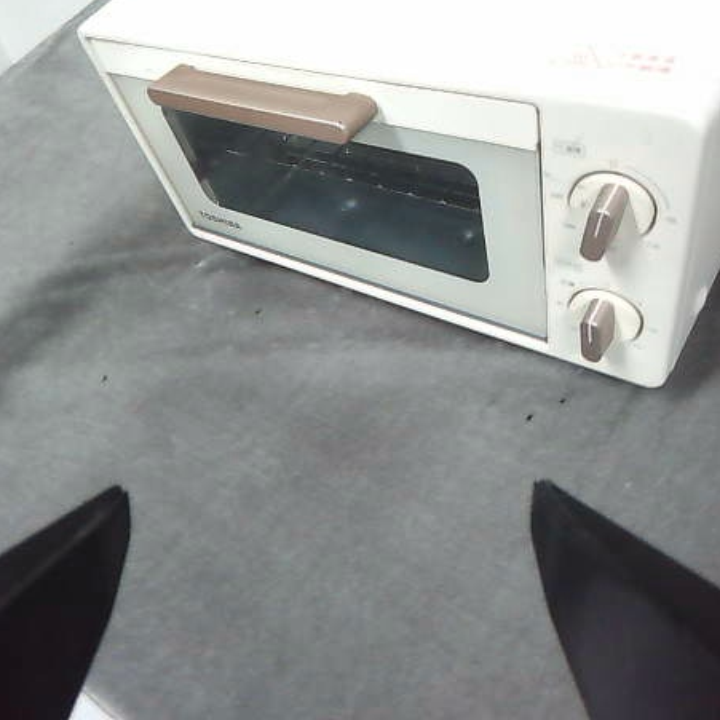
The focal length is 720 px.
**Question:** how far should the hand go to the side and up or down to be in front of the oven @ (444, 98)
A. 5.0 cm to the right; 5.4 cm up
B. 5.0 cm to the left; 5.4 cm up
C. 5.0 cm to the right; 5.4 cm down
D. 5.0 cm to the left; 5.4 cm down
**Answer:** A

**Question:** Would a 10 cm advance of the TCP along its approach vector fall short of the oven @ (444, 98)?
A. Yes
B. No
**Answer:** A

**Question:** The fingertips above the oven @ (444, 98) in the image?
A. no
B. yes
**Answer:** A

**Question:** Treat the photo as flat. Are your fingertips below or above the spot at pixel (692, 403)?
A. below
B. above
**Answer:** A

